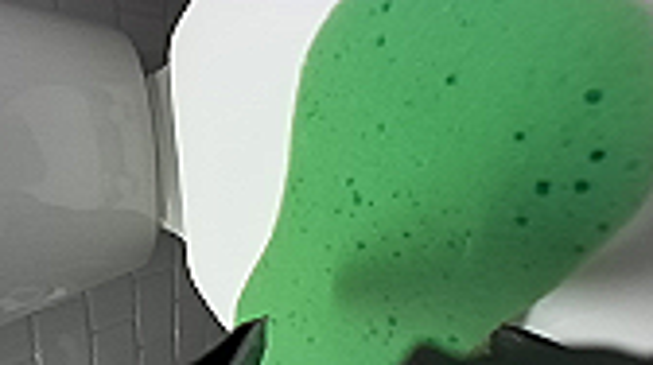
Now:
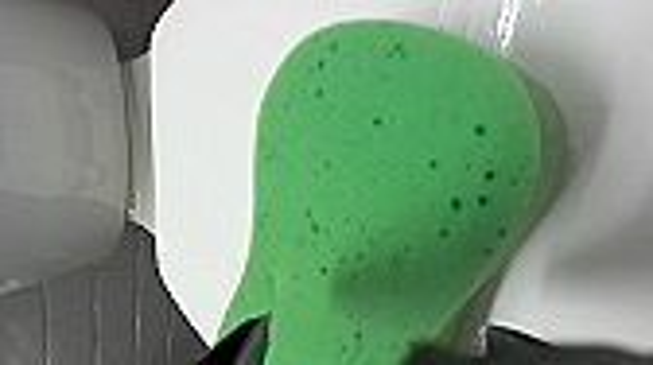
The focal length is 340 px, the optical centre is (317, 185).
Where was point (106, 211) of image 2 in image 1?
[139, 221]
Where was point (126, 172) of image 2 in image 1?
[156, 182]
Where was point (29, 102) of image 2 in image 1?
[64, 120]
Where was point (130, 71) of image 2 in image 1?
[154, 83]
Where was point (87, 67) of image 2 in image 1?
[115, 83]
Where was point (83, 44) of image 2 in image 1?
[110, 62]
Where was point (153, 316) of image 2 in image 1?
[191, 325]
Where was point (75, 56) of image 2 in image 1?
[104, 73]
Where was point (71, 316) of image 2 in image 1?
[114, 326]
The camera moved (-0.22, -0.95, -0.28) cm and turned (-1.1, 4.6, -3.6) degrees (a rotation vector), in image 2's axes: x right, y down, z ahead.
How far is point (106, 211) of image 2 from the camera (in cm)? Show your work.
Same point in image 1: (139, 221)
Lens distortion: small
Without the rotation = (139, 221) rotated by (1.1, -4.6, 3.6) degrees = (101, 203)
Disparity in y = 203 - 211 = -8 px, too small to triangulate
Depth: about 36.1 cm
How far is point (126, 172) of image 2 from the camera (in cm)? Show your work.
Same point in image 1: (156, 182)
Lens distortion: small
Without the rotation = (156, 182) rotated by (1.1, -4.6, 3.6) degrees = (122, 164)
Disparity in y = 164 - 172 = -8 px, too small to triangulate
Depth: about 36.1 cm
